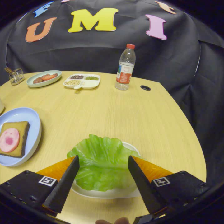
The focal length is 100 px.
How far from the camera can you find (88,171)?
0.128 metres

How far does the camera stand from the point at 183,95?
73.1cm

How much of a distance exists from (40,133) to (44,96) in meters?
0.221

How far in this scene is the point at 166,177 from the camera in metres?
0.065

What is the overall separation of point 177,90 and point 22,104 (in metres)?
1.052

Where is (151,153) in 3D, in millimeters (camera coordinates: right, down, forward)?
(94, 112, 204)

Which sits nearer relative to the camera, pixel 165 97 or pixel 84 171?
pixel 84 171

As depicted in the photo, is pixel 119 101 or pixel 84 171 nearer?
pixel 84 171

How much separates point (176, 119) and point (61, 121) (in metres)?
0.383

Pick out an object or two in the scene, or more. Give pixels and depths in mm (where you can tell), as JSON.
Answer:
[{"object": "white tray", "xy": [108, 193]}, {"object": "blue plate", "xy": [33, 124], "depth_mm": 200}, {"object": "wooden table", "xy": [105, 108], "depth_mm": 315}, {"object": "small glass holder", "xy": [15, 75]}, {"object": "green oval plate", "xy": [43, 78], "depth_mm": 416}, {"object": "water bottle", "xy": [125, 67]}]

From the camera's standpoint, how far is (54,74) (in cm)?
47.1

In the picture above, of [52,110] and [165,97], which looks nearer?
[52,110]

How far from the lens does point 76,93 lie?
369 millimetres

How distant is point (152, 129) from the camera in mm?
268

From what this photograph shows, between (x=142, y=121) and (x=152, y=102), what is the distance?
0.149 m

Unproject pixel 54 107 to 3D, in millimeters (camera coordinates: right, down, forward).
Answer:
(-186, -19, 286)

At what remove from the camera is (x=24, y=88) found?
36.5 cm

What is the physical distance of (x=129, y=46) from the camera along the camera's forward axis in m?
0.302
